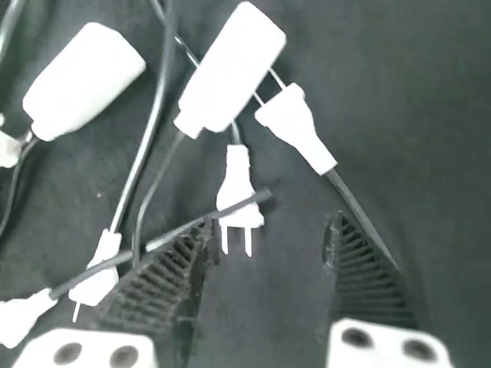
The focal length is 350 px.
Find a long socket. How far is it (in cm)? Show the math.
Position in the image: (229, 69)
Edge pixels: (197, 123), (266, 17)
Size in pixels = sqrt((266 - 197)^2 + (123 - 17)^2) = 126 px
Actual size ≈ 5.0 cm
Distance = focal length * actual size / size in pixels = 350 * 5.0 / 126 = 13.9 cm
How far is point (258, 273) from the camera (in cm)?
18.9
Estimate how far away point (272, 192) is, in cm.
17.8
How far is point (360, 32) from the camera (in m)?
0.159
